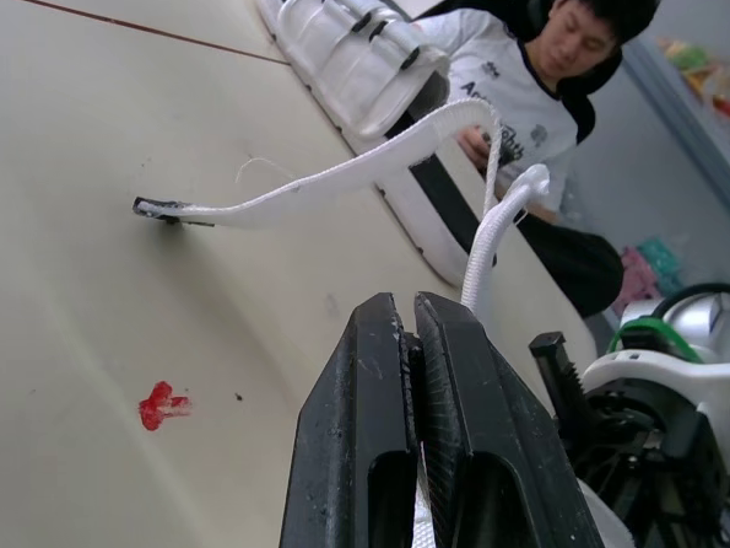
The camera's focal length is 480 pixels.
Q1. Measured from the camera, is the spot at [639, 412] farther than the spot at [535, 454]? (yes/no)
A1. yes

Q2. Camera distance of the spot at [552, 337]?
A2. about 19.7 cm

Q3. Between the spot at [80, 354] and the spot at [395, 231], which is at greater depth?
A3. the spot at [395, 231]

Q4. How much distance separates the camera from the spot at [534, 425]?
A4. about 6.3 cm

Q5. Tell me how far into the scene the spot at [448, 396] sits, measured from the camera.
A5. about 6.6 cm

